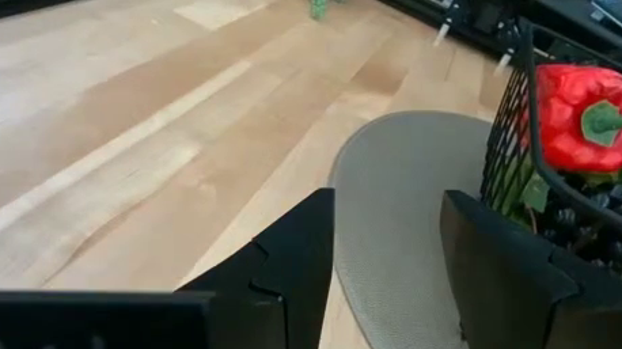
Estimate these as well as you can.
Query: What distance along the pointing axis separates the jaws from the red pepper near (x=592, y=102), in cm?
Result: 16.9
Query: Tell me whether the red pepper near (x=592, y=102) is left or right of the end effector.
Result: right
